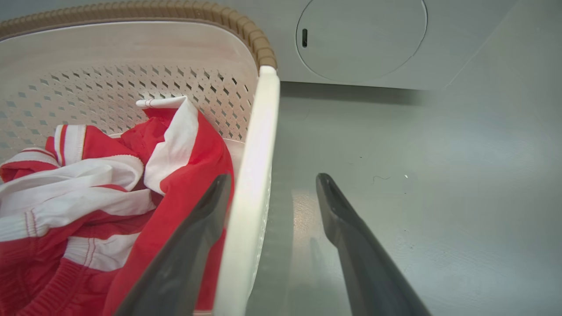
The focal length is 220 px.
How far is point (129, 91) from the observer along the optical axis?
0.696 ft

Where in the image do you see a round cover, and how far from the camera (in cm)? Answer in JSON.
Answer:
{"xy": [360, 39], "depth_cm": 21.2}

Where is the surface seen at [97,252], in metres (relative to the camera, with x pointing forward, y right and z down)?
(0.153, -0.131, 0.055)

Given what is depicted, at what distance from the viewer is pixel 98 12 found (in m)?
0.16

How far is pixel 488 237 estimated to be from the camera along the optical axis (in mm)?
198

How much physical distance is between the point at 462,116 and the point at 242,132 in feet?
0.82

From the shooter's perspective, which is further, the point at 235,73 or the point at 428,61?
the point at 428,61

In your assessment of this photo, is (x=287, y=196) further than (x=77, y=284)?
Yes

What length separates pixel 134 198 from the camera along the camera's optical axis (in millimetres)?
174

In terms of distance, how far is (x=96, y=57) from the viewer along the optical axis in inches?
7.45

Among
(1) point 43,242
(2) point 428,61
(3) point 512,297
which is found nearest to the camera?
(1) point 43,242

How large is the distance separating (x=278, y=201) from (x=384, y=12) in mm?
198

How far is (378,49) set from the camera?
0.723 ft

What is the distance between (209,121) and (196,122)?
23mm

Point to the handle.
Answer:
(257, 153)

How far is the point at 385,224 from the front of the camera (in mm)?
213

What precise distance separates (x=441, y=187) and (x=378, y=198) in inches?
2.54

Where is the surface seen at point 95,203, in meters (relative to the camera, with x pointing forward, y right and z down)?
(0.151, -0.131, 0.020)

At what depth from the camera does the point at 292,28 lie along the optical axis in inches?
8.19
